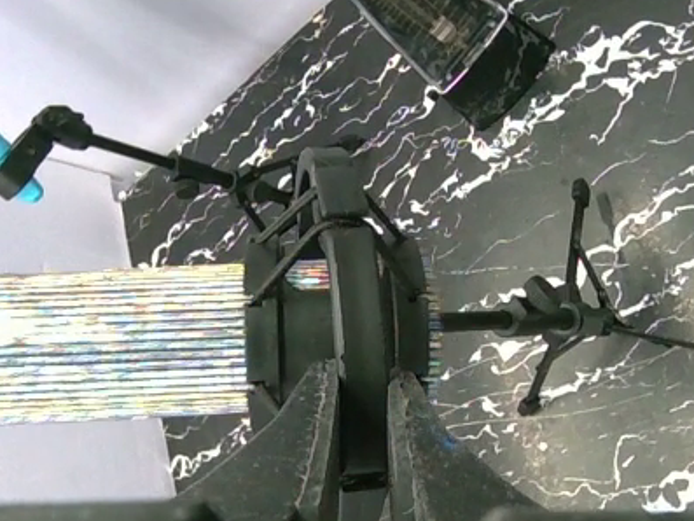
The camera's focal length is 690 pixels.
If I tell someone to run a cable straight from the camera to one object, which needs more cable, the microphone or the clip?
the microphone
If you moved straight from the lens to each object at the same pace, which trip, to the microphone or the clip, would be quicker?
the clip
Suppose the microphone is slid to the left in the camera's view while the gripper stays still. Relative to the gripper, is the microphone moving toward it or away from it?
toward it
